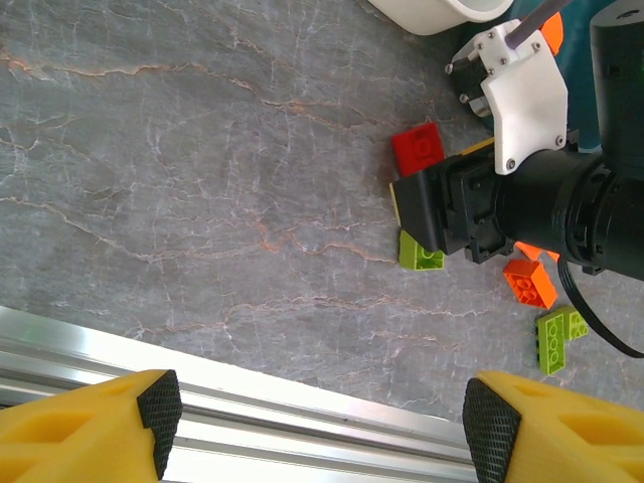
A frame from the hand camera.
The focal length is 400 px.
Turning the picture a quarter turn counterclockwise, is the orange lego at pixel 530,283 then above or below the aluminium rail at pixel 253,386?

above

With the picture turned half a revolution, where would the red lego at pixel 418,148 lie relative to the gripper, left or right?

left

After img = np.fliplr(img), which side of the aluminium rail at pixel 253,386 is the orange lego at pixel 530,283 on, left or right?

left

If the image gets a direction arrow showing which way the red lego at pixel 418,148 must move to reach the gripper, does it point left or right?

left

